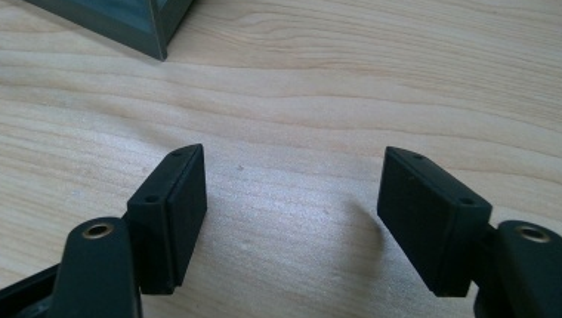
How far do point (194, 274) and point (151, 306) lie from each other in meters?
0.014

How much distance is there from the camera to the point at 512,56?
0.166 m

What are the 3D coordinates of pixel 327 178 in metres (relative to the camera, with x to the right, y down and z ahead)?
(0.017, 0.007, 0.118)

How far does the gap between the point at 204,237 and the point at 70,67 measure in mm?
94

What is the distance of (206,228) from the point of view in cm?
10.4

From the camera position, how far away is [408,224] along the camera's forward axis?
0.268 ft

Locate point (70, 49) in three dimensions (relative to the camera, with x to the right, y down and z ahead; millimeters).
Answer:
(-91, -47, 134)

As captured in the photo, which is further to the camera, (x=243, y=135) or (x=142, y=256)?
(x=243, y=135)

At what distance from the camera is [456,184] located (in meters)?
0.074

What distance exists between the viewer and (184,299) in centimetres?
9.3

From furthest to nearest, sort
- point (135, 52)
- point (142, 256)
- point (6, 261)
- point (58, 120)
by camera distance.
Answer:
1. point (135, 52)
2. point (58, 120)
3. point (6, 261)
4. point (142, 256)

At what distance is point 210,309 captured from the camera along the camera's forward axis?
9.2 cm

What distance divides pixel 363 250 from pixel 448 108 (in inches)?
3.08

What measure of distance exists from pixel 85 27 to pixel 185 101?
2.52 inches

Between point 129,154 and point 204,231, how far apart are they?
0.040 meters

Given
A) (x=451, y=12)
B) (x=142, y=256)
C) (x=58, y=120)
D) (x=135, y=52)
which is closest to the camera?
(x=142, y=256)

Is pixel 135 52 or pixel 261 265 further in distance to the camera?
pixel 135 52

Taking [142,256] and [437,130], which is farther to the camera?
[437,130]

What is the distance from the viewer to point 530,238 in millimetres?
63

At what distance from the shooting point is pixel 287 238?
0.105 meters

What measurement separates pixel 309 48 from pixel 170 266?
118 millimetres

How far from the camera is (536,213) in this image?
4.81 inches

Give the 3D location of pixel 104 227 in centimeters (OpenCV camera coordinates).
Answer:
(-3.5, 1.4, 6.2)
